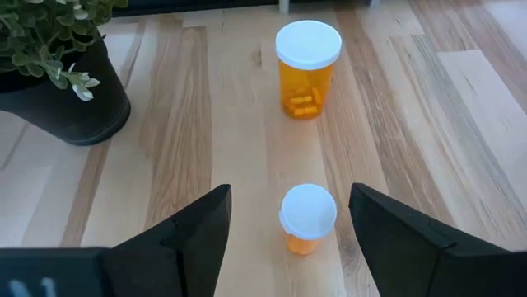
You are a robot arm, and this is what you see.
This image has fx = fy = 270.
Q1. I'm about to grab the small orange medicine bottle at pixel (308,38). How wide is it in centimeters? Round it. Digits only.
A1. 4

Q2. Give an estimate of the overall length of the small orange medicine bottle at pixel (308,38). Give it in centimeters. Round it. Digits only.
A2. 8

